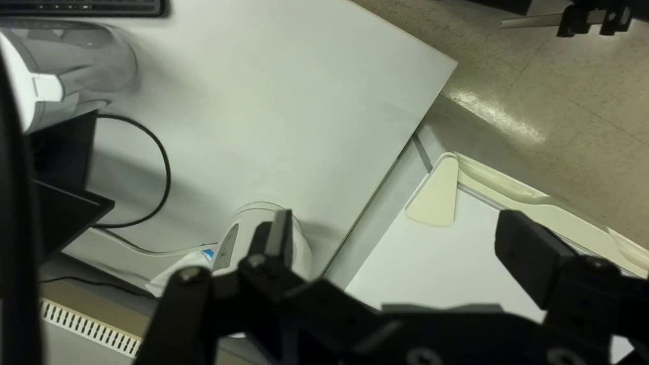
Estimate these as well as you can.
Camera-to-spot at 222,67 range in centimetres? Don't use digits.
seventy centimetres
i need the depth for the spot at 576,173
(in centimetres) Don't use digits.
one hundred forty-seven centimetres
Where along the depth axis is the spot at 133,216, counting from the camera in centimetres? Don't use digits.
eighty-seven centimetres
